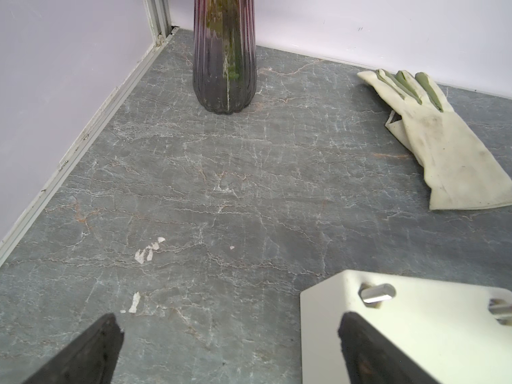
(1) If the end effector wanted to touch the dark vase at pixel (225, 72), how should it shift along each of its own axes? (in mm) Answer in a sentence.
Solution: The move that takes the tool tip to the dark vase at pixel (225, 72), in its own frame, is 1 millimetre to the right, 93 millimetres up and 309 millimetres forward.
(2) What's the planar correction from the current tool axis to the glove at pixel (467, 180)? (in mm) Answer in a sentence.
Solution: The sideways and vertical offset from the gripper's axis to the glove at pixel (467, 180) is 327 millimetres to the right and 28 millimetres down.
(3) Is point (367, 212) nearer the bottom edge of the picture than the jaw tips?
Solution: No.
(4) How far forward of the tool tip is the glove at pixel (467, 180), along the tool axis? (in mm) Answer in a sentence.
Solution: Counting only the direction the gripper points, the glove at pixel (467, 180) is ahead of the jaw tips by 220 millimetres.
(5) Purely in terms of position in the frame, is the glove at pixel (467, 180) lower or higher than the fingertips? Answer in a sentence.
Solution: The glove at pixel (467, 180) is higher in the frame.
